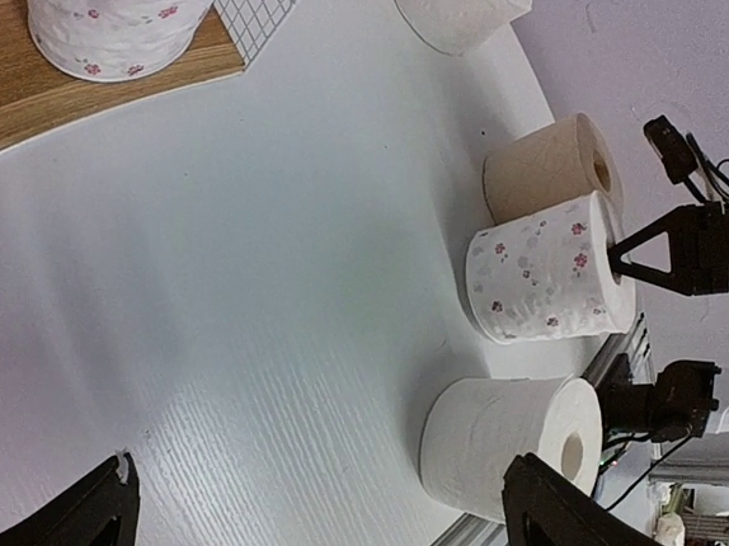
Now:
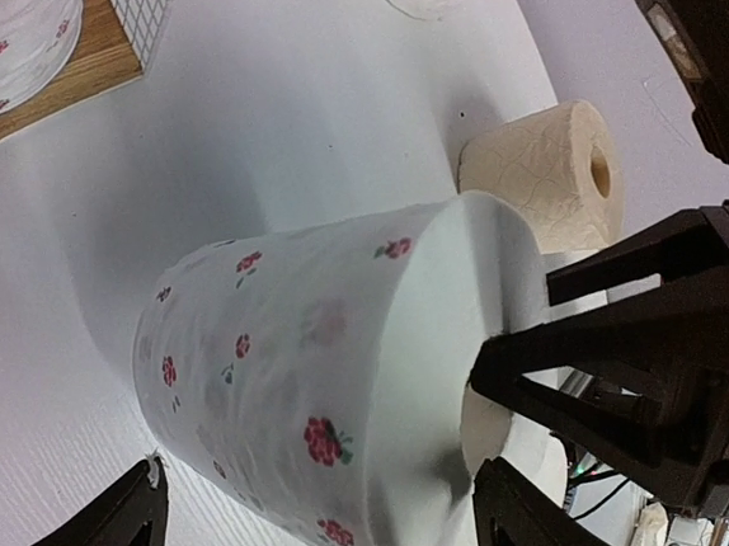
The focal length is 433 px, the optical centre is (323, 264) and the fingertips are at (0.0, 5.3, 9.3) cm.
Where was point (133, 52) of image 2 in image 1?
[237, 51]
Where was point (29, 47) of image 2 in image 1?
[183, 21]
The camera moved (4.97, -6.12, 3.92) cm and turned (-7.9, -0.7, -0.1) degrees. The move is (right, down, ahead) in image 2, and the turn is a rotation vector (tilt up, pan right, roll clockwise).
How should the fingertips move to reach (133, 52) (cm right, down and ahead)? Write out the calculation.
Match in image 1: (237, 51)
Lens distortion: too large to triangulate
Estimated depth ≈ 20.2 cm
Right of the camera ≈ -10.4 cm
Down from the camera ≈ -11.6 cm
From the fingertips = (right, down, depth) - fingertips = (-10.4, -11.6, 20.2) - (0.0, 5.3, 9.3) = (-10.4, -16.9, 10.9) cm
Between the fingers? no
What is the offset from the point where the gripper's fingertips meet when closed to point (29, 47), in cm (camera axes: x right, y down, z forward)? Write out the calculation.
Match in image 1: (183, 21)
Lens distortion: too large to triangulate
Estimated depth ≈ 13.0 cm
Right of the camera ≈ -11.7 cm
Down from the camera ≈ -8.7 cm
From the fingertips = (right, down, depth) - fingertips = (-11.7, -8.7, 13.0) - (0.0, 5.3, 9.3) = (-11.7, -14.0, 3.7) cm
Between the fingers? no
